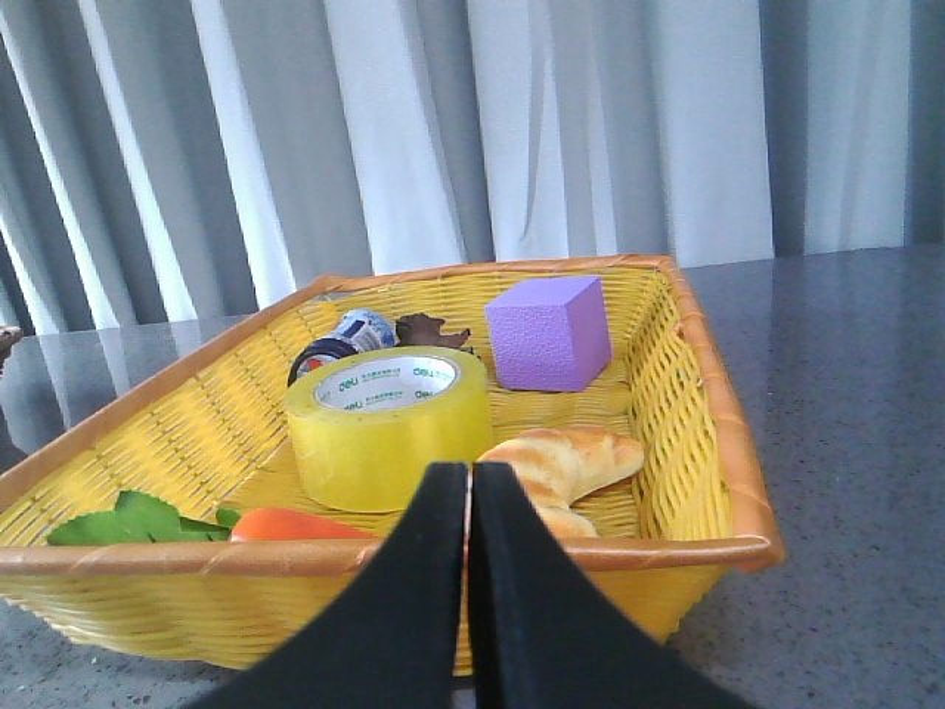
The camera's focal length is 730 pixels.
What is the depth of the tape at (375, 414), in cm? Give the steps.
True span ~ 10.3 cm
Opposite edges: (293, 443), (489, 415)
Span in pixels = sqrt((489 - 293)**2 + (443 - 415)**2) = 198 px
Distance = focal length * true span / span in pixels = 730 * 10.3 / 198 = 38.0 cm
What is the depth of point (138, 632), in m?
0.252
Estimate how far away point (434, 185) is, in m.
0.738
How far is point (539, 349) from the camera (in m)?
0.468
